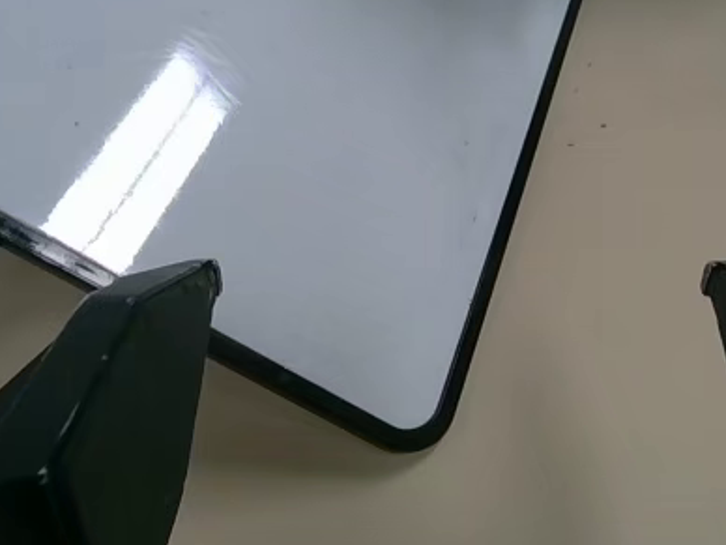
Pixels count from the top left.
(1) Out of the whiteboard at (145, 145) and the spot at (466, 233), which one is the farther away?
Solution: The spot at (466, 233).
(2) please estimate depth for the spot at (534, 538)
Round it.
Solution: 16 cm.
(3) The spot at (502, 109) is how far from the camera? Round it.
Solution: 21 cm.
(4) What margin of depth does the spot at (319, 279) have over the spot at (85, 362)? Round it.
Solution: 10 cm.
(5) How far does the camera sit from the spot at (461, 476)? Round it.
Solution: 18 cm.
